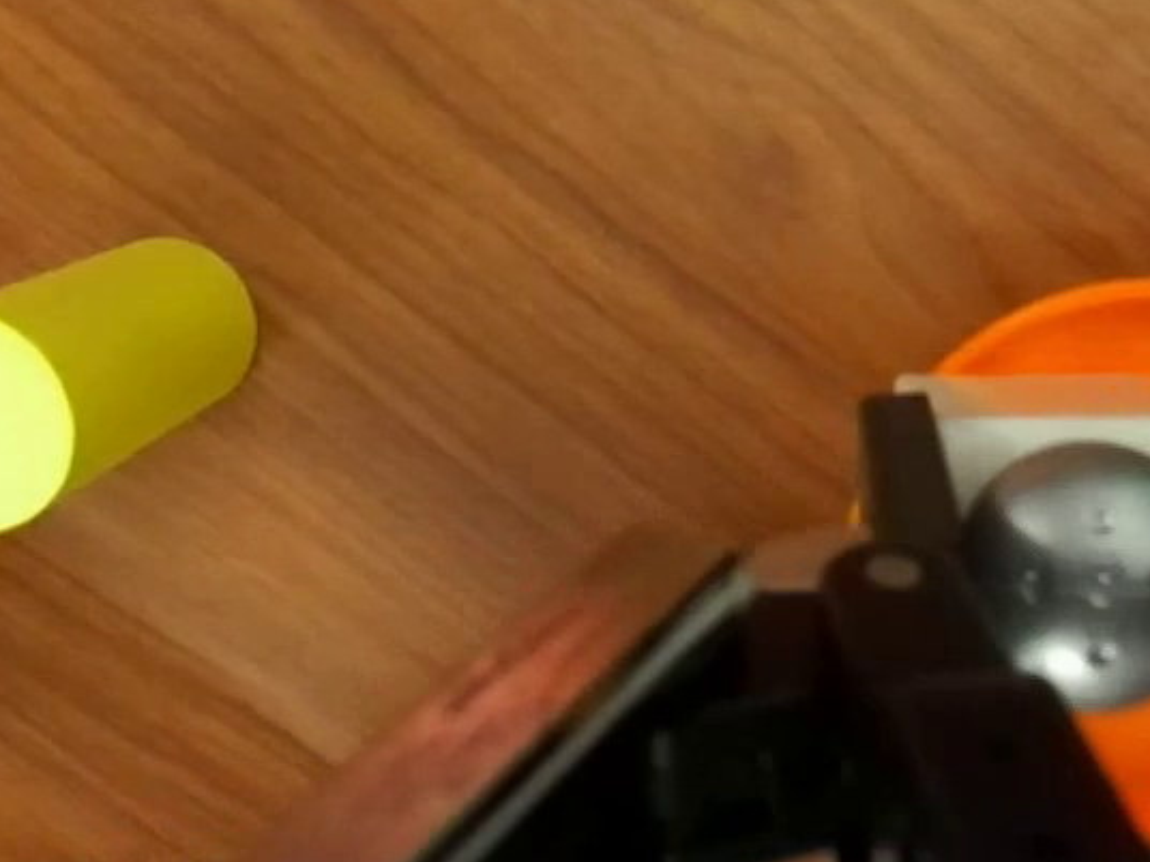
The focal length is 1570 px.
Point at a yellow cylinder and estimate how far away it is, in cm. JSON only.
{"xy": [20, 384], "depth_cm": 20.8}
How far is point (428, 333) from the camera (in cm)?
26.1
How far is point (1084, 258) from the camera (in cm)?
24.7
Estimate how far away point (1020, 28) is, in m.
0.241
